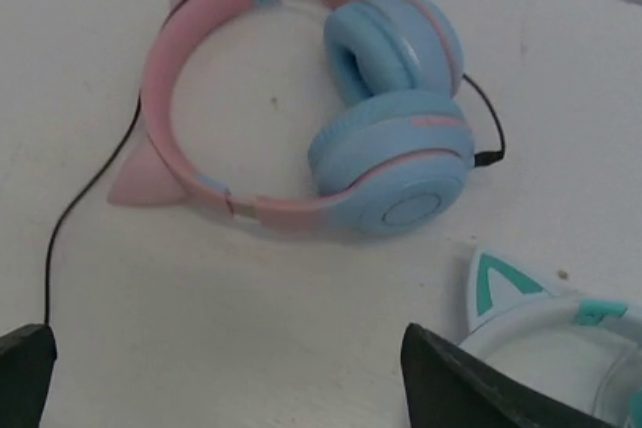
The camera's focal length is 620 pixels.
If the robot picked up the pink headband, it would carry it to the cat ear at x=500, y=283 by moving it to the right in the frame.
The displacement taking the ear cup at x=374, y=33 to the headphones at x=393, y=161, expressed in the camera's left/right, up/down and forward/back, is 0.1 inches right, 2.9 inches down and 1.1 inches back.
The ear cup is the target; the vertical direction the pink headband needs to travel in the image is up.
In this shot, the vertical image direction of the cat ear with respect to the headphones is down.
